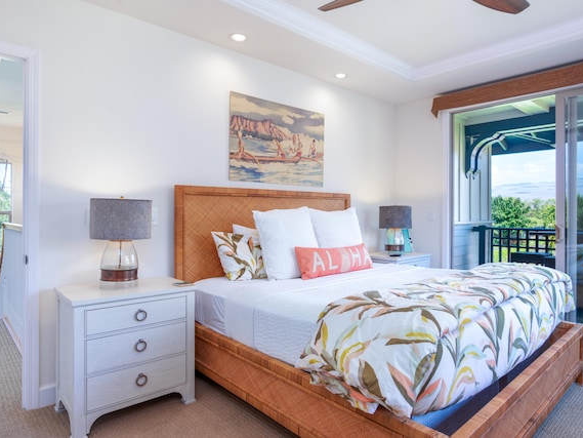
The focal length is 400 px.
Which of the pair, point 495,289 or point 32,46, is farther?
point 32,46

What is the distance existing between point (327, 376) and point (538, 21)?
310 cm

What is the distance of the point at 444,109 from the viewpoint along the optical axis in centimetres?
440

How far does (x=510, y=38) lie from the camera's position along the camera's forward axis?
10.9 feet

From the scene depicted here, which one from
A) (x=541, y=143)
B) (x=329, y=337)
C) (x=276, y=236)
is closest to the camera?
(x=329, y=337)

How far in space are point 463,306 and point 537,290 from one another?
3.04 ft

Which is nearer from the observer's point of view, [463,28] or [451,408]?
[451,408]

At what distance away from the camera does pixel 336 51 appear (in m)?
3.31

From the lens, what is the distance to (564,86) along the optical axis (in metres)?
3.53

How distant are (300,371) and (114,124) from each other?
2.01 metres

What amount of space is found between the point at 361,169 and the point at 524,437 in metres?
3.11

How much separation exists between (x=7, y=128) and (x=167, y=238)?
4.72 meters

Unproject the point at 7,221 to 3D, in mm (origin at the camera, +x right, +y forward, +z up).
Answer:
(-4149, 5848, -30)

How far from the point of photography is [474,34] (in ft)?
10.6

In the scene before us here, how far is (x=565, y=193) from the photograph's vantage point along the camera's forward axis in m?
3.59

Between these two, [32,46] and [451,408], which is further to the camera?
[32,46]

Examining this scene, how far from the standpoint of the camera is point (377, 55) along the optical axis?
363cm

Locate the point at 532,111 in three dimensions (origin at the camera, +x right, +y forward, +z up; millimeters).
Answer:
(3105, 5133, 1388)

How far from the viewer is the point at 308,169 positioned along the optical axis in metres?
3.89

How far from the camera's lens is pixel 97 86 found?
2.61m

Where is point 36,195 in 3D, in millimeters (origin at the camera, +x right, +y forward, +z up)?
(-1519, 2381, 140)

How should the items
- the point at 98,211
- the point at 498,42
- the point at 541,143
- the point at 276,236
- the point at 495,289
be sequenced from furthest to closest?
1. the point at 541,143
2. the point at 498,42
3. the point at 276,236
4. the point at 98,211
5. the point at 495,289

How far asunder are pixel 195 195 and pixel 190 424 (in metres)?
1.56
